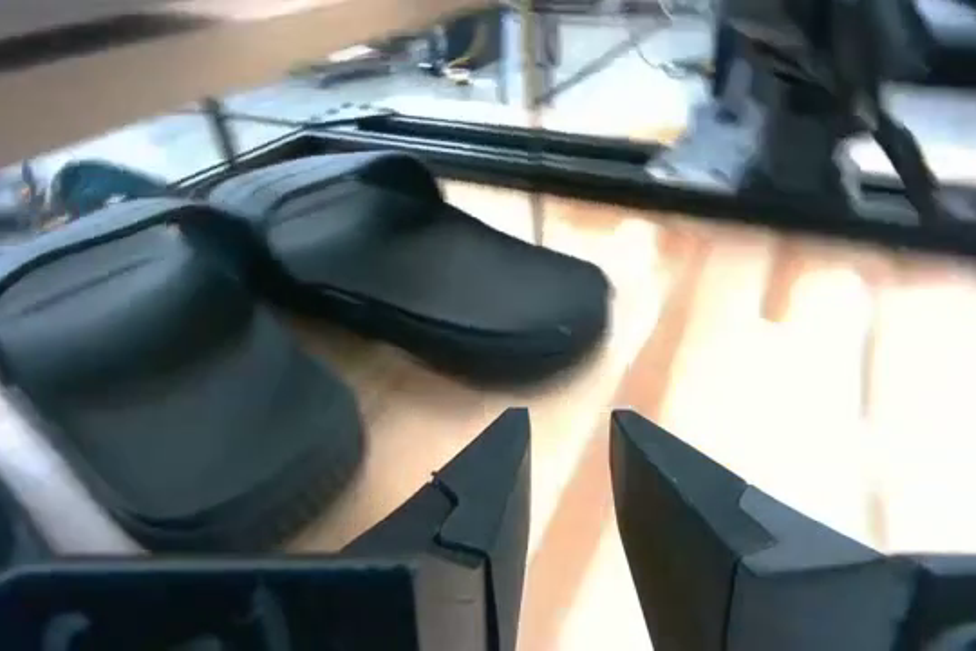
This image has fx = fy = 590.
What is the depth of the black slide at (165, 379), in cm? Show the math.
Physical size: about 9.4 cm
Opposite edges: (63, 452), (266, 308)
Apparent size = sqrt((266 - 63)^2 + (452 - 308)^2) = 249 px
Depth = focal length * physical size / apparent size = 590 * 9.4 / 249 = 22.3 cm
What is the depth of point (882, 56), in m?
0.288
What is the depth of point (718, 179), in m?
0.360
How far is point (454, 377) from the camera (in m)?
0.250
